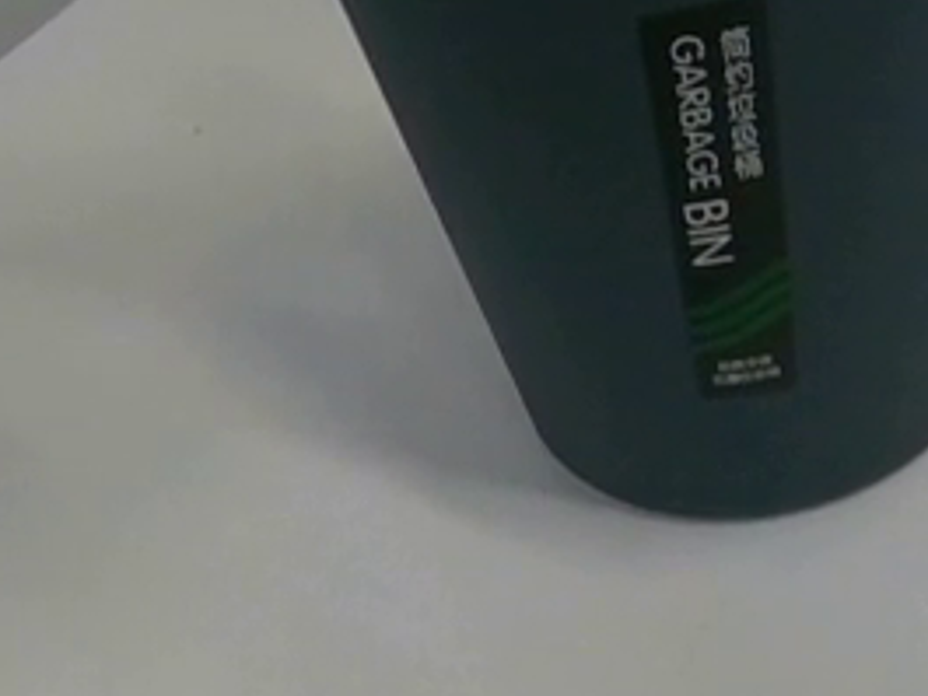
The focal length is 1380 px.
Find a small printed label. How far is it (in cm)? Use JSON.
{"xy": [705, 54], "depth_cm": 28.8}
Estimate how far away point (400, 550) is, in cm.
44.7
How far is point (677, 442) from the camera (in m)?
0.393
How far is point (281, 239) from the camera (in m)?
0.570
